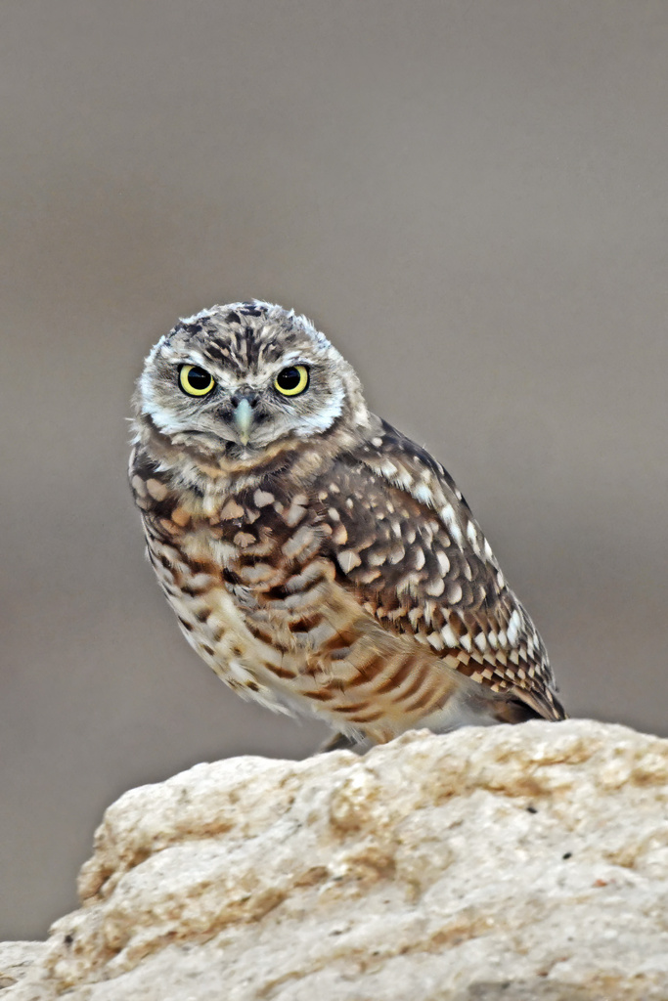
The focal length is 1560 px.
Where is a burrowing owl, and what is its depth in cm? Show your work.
Pixel: (320, 539)
Endpoints: (157, 343), (478, 721)
Size in the image = sqrt((478 - 157)^2 + (721 - 343)^2) = 496 px
Real size: about 15.5 cm
Depth = focal length * real size / size in the image = 1560 * 15.5 / 496 = 48.8 cm
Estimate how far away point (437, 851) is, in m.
0.367
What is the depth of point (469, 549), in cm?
52.7
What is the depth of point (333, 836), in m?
0.382
